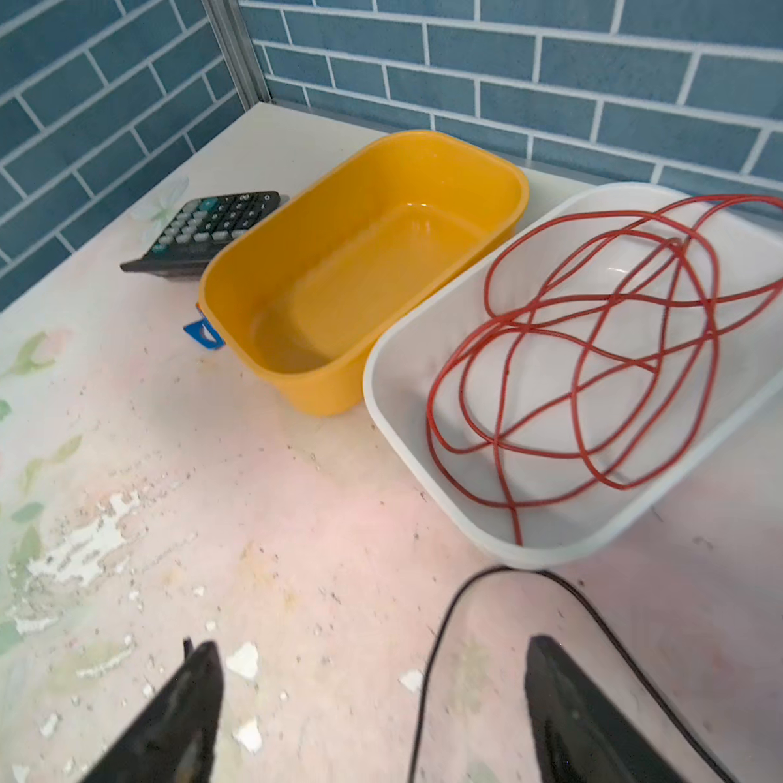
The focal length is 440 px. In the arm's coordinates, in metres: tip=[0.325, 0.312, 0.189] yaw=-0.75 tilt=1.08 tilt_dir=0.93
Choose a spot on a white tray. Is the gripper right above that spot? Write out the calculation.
White tray: pixel (546, 556)
Where the gripper would land: (432, 705)
Gap right in the image ≈ 0.060 m
Gap up in the image ≈ 0.048 m
Image right, in the arm's axes = (cos(yaw), sin(yaw)) = (cos(-0.75), sin(-0.75)) = (0.732, -0.682)
Image up, in the arm's axes = (-sin(yaw), cos(yaw)) = (0.682, 0.732)
Move = gap right × image right + gap up × image up = 0.060 × (0.732, -0.682) + 0.048 × (0.682, 0.732) = (0.077, -0.006) m
Target = tip + move = (0.325, 0.312) + (0.077, -0.006) = (0.402, 0.306) m
Length of the move = √(0.077² + (-0.006)²) = 0.077 m
Lined up (within 0.02 m)? 0.077 ≥ 0.02, so no
